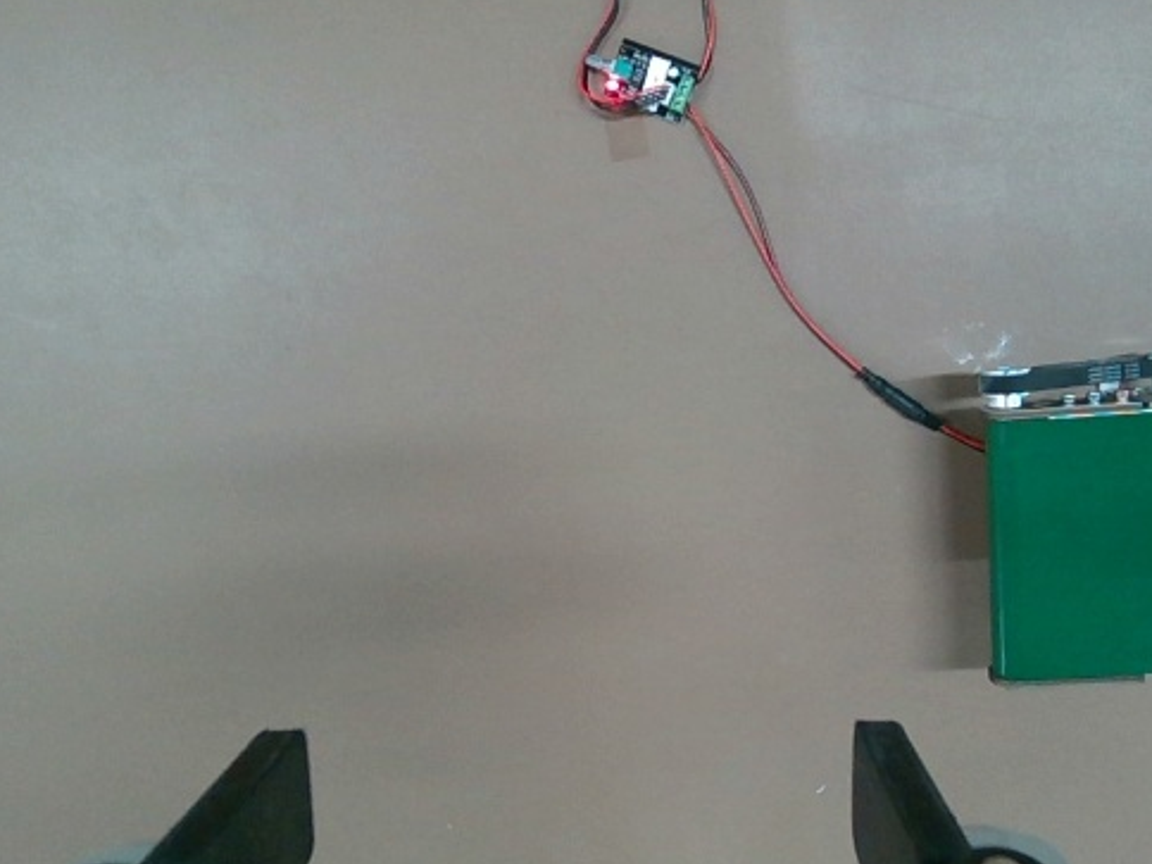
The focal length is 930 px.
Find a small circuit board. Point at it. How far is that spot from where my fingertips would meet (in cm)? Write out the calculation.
Where the fingertips would meet: at (587, 747), depth ≈ 16.4 cm
Small circuit board: at (646, 77), depth ≈ 53.9 cm
Ahead = object depth − fingertip depth = 53.9 − 16.4 = 37.5 cm
Right of the fingertips ≈ 1.1 cm
Down from the fingertips ≈ -25.0 cm
Straight-line distance = √(ahead² + right² + down²) = √(37.5² + 1.1² + (-25.0)²) = 45.1 cm
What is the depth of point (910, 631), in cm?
58.6
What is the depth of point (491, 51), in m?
0.554
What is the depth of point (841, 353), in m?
0.564
